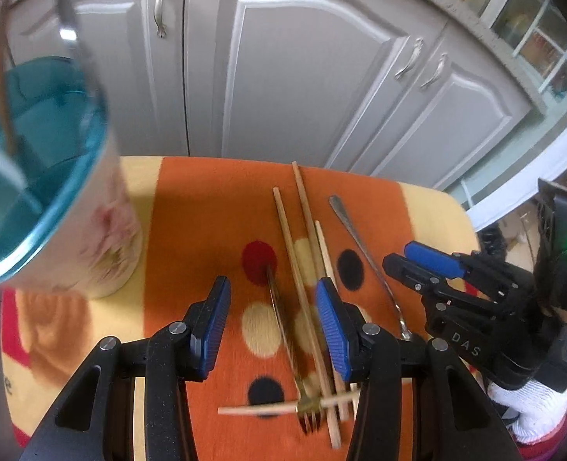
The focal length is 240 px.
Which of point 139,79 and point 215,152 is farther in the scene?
point 215,152

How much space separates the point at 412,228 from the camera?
0.799 ft

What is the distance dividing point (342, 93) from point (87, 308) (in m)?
0.53

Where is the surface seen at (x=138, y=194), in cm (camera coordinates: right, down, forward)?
(-12.9, -3.2, 18.3)

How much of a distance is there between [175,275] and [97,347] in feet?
0.36

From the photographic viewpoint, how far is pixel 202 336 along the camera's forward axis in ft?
0.25

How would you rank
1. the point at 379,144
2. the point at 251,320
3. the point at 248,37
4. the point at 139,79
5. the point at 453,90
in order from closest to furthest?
1. the point at 251,320
2. the point at 248,37
3. the point at 139,79
4. the point at 453,90
5. the point at 379,144

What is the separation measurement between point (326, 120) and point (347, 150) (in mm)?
127

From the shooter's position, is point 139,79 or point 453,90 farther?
point 453,90

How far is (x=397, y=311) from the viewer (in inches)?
7.82

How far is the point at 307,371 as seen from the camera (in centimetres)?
16.1

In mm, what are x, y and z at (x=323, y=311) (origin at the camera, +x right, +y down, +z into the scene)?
(18, 35, 101)

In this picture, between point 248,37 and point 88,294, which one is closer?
point 88,294

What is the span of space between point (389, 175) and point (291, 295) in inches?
25.77

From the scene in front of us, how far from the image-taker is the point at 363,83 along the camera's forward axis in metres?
0.40

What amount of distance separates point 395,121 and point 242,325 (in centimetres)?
55.4

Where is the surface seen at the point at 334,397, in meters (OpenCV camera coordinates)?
(0.042, 0.132, 0.154)

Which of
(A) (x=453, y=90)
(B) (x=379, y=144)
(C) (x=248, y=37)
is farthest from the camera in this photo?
(B) (x=379, y=144)

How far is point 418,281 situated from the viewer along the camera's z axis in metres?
0.14

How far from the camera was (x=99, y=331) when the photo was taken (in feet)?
0.43

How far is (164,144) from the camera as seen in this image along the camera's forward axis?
0.53m

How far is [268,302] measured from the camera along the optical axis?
0.18 metres

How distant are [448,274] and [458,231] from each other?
15.4 cm
